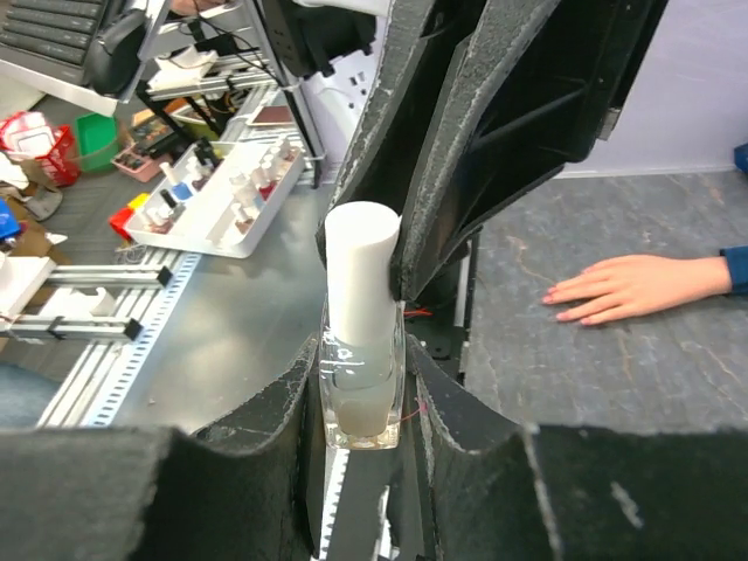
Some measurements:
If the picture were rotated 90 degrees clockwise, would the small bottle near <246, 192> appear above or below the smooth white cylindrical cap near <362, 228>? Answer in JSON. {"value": "above"}
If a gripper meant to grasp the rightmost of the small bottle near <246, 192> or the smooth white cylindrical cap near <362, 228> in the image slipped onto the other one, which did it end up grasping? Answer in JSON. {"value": "the small bottle"}
